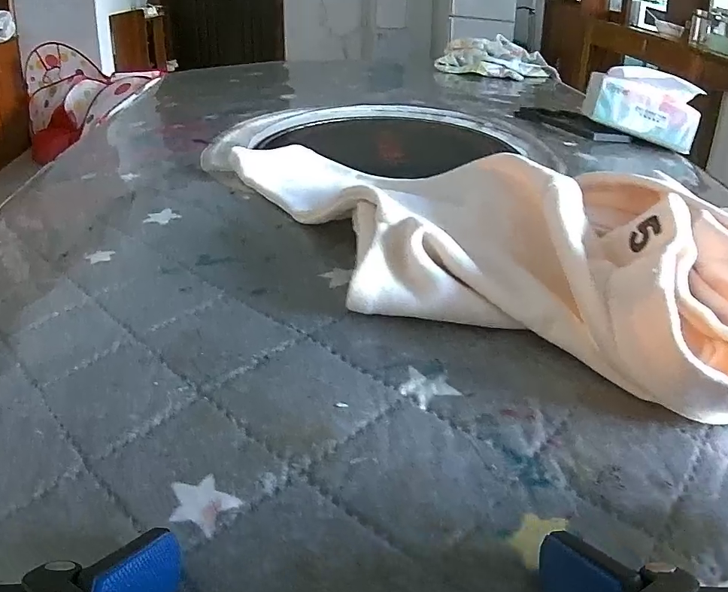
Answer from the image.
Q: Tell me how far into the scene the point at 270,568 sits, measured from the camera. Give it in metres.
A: About 0.141 metres.
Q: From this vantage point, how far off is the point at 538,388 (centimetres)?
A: About 20.7 centimetres.
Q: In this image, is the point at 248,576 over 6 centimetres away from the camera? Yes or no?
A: yes
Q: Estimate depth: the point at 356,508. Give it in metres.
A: I'd say 0.159 metres.
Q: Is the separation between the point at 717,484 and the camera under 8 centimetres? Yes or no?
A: no
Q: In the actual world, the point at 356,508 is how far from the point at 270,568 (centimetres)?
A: It's about 3.3 centimetres.
